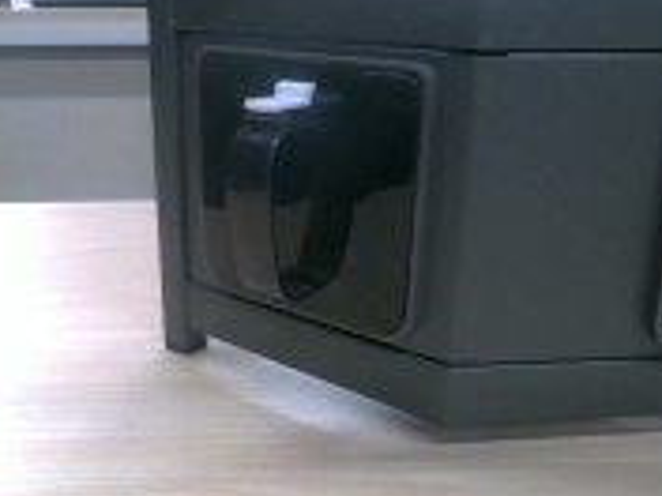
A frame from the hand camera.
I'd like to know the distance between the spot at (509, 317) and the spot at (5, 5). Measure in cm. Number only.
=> 149.7
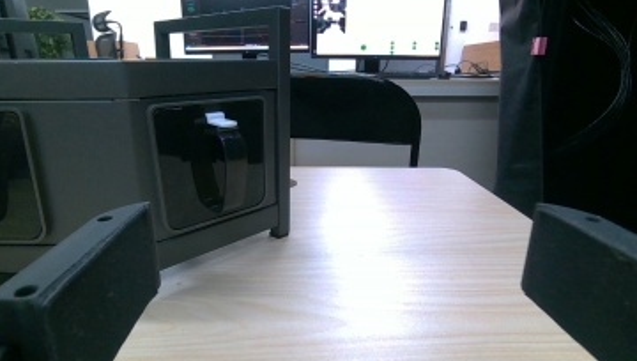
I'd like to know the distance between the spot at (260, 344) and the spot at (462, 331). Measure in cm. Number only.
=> 7.9
